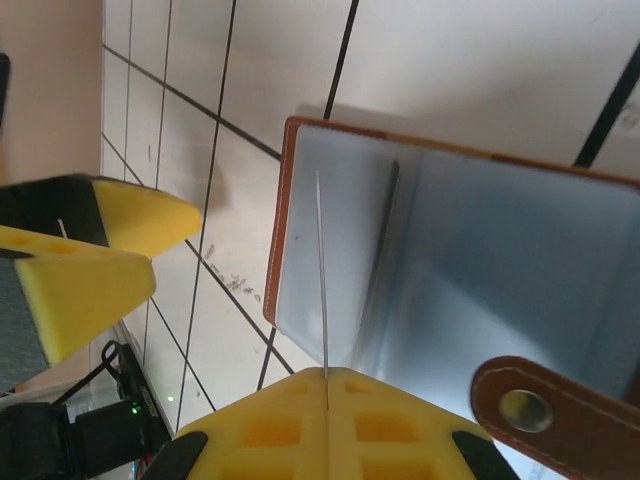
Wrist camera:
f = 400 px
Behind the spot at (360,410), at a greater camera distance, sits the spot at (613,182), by 2.1 cm.
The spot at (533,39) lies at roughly 10.4 cm from the camera.
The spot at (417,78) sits 13.2 cm from the camera.
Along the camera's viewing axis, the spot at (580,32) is 9.6 cm out.
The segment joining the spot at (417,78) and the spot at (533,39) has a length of 3.7 cm.
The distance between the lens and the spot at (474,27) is 11.6 cm.
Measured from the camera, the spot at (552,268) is 9.7 cm away.
